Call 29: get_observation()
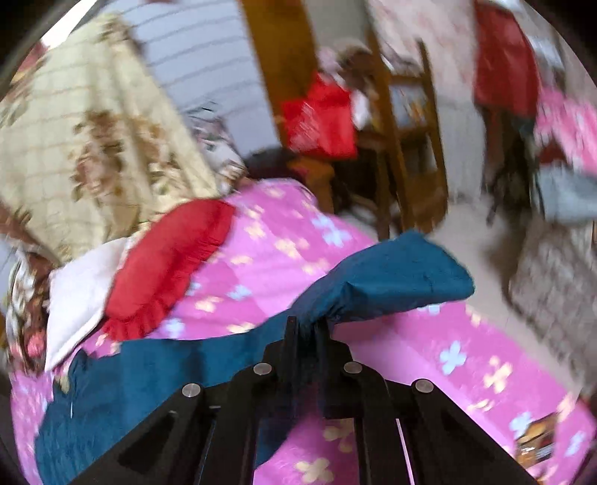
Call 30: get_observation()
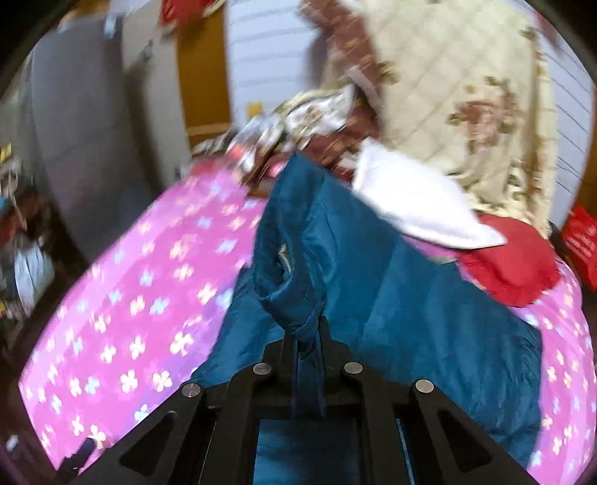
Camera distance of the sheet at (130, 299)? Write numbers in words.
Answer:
Thirty-eight centimetres.
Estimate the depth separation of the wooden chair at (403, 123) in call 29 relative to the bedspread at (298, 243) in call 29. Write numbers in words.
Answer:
Twenty-five centimetres.
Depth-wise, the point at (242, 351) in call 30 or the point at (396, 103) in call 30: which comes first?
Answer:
The point at (242, 351) in call 30.
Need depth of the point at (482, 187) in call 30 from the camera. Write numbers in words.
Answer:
Sixty-four centimetres.
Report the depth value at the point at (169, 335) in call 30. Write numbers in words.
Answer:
Thirty-three centimetres.
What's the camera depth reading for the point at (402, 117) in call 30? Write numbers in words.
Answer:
Sixty-one centimetres.
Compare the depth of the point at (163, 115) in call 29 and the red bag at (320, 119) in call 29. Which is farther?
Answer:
The red bag at (320, 119) in call 29.
